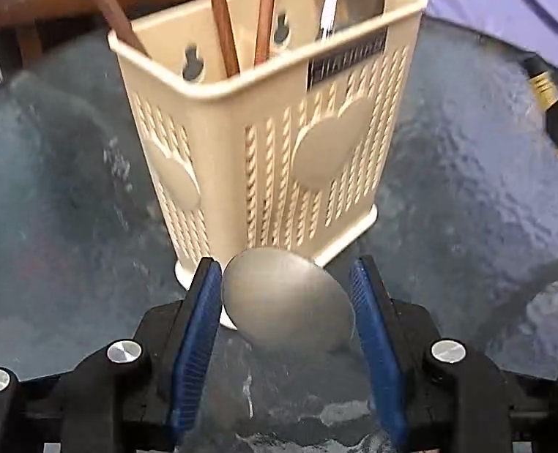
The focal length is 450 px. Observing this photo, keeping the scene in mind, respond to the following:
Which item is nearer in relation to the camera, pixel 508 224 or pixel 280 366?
pixel 280 366

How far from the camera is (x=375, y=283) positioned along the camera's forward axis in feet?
0.358

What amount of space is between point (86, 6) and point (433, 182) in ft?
2.186

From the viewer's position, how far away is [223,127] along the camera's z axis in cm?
14.6

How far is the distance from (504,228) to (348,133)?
17.0 centimetres

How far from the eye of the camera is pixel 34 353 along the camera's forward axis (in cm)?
23.1

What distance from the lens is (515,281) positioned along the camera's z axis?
0.270 meters

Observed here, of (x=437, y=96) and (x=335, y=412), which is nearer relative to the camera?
(x=335, y=412)

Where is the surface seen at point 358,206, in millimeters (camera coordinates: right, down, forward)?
(49, -12, 277)

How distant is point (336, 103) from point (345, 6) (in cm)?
7.3

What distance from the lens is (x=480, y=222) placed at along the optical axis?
30.7 centimetres

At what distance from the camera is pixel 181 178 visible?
179 millimetres

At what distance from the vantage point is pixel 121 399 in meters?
0.073

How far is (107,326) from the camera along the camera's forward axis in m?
0.249

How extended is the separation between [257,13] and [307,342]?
16.3 cm

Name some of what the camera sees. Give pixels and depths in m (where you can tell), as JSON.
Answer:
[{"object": "glass table", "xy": [12, 200]}, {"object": "cream utensil basket", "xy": [269, 128], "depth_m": 0.161}, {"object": "steel spoon", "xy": [287, 303]}]

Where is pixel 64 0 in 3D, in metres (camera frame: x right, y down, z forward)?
(-0.387, -0.383, 0.653)

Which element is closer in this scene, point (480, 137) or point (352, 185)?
point (352, 185)
